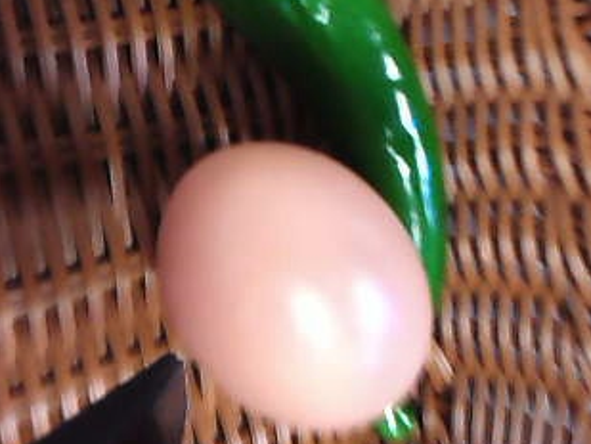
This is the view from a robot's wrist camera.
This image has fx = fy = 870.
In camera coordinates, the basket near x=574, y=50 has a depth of 165 millimetres.
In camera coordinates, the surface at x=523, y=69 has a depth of 173 millimetres.
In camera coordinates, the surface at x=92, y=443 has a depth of 102 millimetres.
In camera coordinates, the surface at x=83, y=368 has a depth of 175 millimetres.
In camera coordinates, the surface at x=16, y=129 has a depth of 164 millimetres.
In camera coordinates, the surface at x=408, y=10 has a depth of 184 millimetres.
